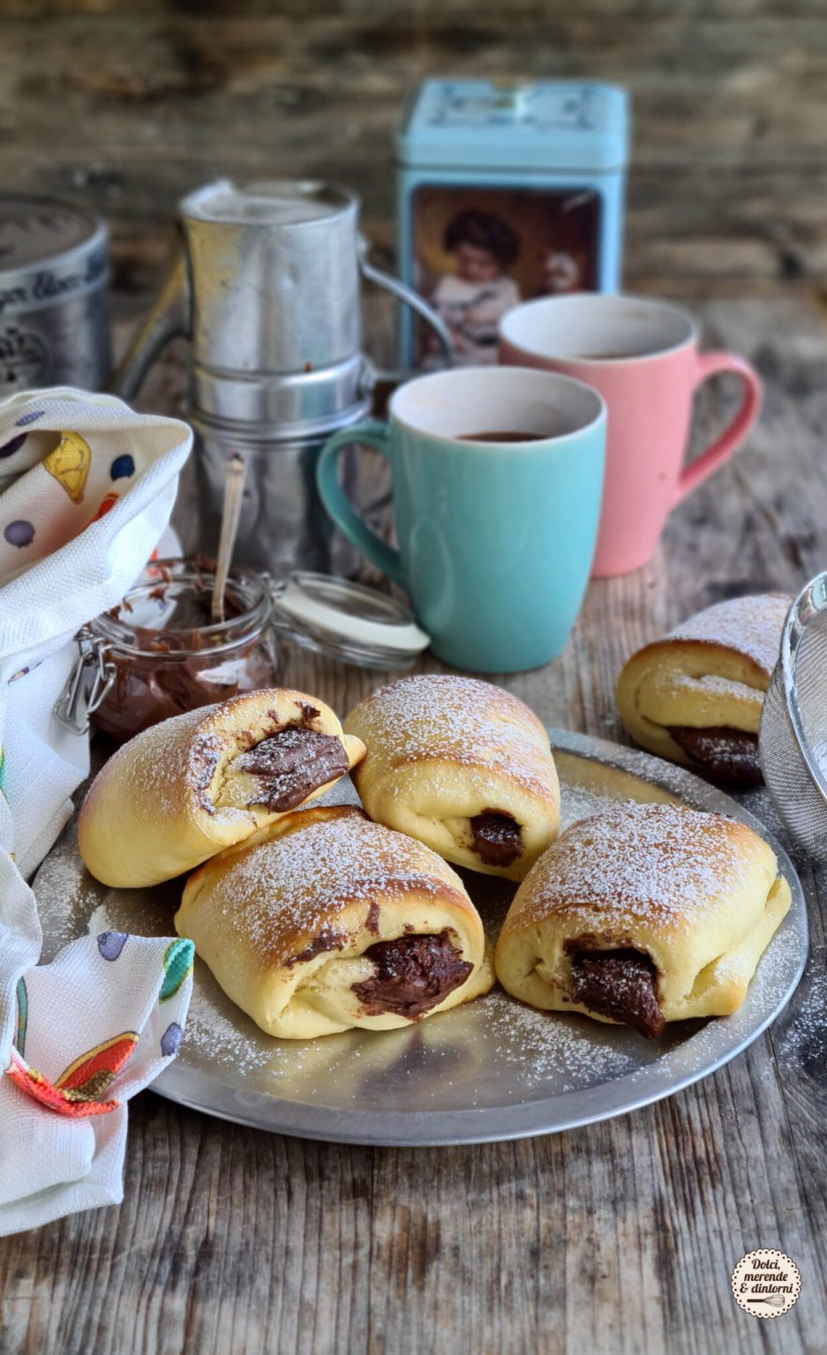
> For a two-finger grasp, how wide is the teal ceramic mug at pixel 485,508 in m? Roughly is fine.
About 0.12m
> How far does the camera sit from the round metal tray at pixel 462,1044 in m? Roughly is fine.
About 0.70m
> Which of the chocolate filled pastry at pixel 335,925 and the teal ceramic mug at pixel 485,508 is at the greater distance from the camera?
The teal ceramic mug
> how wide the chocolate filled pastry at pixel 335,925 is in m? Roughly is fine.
About 0.08m
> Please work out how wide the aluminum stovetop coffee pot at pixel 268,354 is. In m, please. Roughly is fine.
About 0.14m
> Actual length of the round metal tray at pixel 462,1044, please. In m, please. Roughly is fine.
About 0.26m
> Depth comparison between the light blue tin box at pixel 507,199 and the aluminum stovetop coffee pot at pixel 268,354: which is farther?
The light blue tin box
